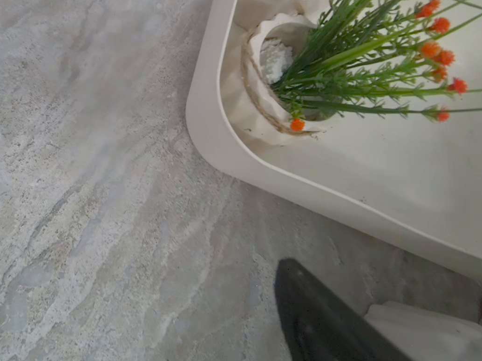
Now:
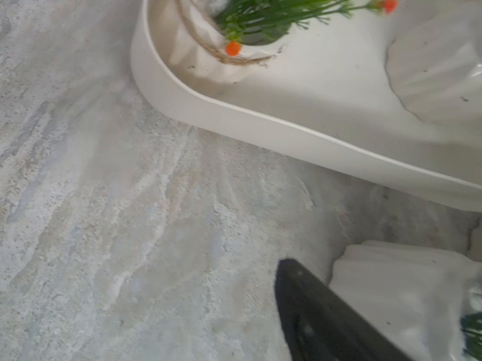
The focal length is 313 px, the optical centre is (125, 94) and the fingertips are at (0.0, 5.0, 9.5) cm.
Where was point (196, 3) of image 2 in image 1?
[263, 78]
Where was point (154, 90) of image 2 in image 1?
[210, 145]
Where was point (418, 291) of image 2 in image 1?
[443, 359]
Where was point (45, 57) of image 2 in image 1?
[108, 102]
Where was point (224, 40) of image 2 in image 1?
[288, 116]
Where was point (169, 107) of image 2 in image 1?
[221, 161]
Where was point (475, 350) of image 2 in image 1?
out of view
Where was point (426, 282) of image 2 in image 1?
[451, 351]
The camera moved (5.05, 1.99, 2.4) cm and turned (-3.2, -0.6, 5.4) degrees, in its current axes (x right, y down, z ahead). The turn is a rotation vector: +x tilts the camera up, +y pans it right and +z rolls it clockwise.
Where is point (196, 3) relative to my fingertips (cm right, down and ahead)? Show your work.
Match in image 1: (263, 78)
Lens distortion: small
With the camera's turn undone = (263, 78) rotated by (3.2, 0.6, -5.4) degrees = (265, 47)
Disparity in x = 265 - 196 = 69 px
Pixels from centre = 265 - 125 = 140 px
Depth = (focal length · move right - pixels from centre · move ahead) / disparity = (313 · 5.05 - 140 · 2.4) / 69 = (1580.65 - 336) / 69 = 1244.65 / 69 = 18.0 cm
Right of the camera ≈ 4.1 cm
Down from the camera ≈ -4.9 cm
From the fingertips = (right, down, depth) - fingertips = (4.1, -4.9, 18.0) - (0.0, 5.0, 9.5) = (4.1, -9.9, 8.5) cm
If I closed now, would that point be between the fingertips? no
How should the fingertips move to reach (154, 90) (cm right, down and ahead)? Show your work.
Match in image 1: (210, 145)
Lens distortion: small
With the camera's turn undone = (210, 145) rotated by (3.2, 0.6, -5.4) degrees = (217, 119)
Disparity in x = 217 - 154 = 63 px
Pixels from centre = 217 - 125 = 92 px
Depth = (focal length · move right - pixels from centre · move ahead) / disparity = (313 · 5.05 - 92 · 2.4) / 63 = (1580.65 - 220.8) / 63 = 1359.85 / 63 = 21.6 cm
Right of the camera = (x - centre x) · depth / focal length = (154 - 125) · 21.6 / 313 = 2.0 cm
Down from the camera = (y - centre y) · depth / focal length = (90 - 94) · 21.6 / 313 = -0.3 cm
From the fingertips = (right, down, depth) - fingertips = (2.0, -0.3, 21.6) - (0.0, 5.0, 9.5) = (2.0, -5.3, 12.1) cm
If I closed now, would that point be between the fingertips? no
